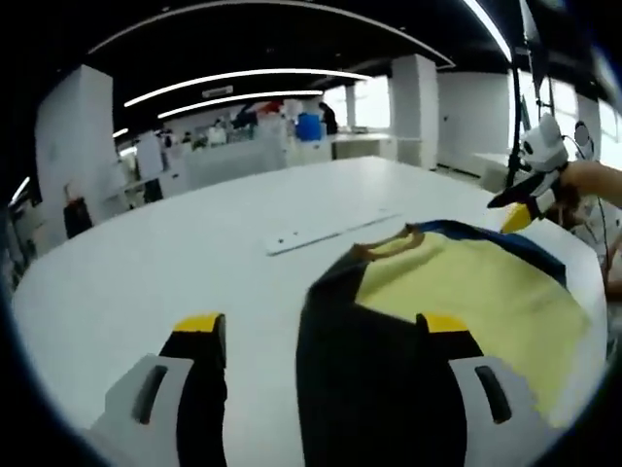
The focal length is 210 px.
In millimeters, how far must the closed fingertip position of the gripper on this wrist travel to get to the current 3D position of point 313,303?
86

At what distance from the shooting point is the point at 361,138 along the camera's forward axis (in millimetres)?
2701

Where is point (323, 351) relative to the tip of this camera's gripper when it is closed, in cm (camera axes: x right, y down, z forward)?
(0.6, 6.0, 3.9)

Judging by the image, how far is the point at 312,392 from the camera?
0.13 metres

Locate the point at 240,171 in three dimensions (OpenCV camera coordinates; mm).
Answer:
(-362, -262, 875)

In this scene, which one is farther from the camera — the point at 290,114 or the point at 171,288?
the point at 290,114

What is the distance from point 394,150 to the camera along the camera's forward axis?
2.84 metres

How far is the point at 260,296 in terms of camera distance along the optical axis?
23.9 centimetres

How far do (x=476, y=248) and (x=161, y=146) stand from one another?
2.42 meters

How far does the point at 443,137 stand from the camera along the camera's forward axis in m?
4.00

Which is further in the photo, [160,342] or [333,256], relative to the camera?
[333,256]

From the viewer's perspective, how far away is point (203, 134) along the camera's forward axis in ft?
15.76

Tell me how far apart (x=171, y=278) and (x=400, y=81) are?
4.94 meters

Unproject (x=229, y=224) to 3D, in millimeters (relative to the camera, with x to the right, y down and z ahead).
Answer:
(-196, -10, 424)

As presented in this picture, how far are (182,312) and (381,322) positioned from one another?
0.24 metres

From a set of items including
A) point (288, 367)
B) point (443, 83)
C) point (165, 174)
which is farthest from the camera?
point (443, 83)

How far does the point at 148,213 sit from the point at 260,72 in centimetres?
496.0

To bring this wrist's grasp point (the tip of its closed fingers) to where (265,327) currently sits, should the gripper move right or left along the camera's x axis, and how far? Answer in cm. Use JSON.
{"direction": "left", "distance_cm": 5.4}

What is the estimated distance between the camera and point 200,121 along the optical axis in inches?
184.37

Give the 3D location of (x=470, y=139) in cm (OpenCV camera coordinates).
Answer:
(339.7, -200.2, 339.6)

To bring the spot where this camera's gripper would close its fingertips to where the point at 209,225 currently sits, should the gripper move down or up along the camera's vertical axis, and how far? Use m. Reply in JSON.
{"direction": "up", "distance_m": 0.059}

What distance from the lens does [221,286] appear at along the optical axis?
0.25m

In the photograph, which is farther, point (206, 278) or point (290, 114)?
point (290, 114)

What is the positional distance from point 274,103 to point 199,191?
228.03 inches

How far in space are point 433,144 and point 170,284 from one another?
4.81 m

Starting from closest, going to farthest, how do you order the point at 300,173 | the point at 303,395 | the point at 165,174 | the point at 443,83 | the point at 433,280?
the point at 303,395 → the point at 433,280 → the point at 300,173 → the point at 165,174 → the point at 443,83

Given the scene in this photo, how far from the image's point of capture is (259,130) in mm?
2036
